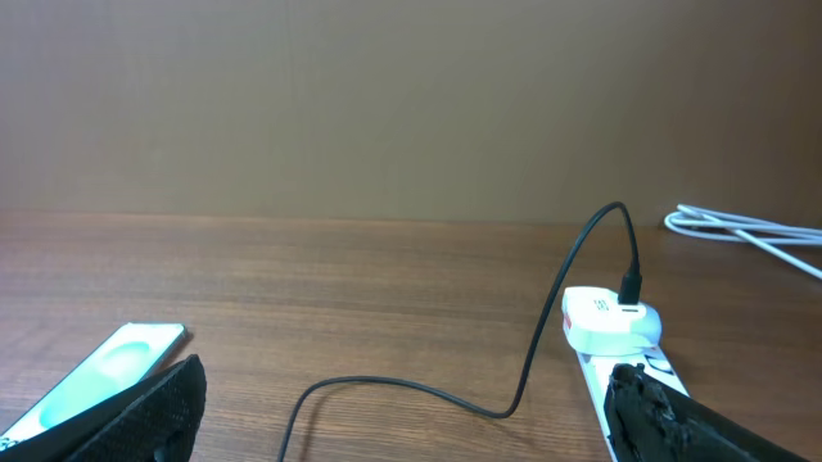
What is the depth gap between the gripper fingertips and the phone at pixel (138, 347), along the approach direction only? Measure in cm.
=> 22.4 cm along the approach axis.
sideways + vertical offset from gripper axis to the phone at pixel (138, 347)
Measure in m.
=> To line the gripper up with the phone at pixel (138, 347) in its own frame, it should move 0.246 m to the left and 0.182 m down.
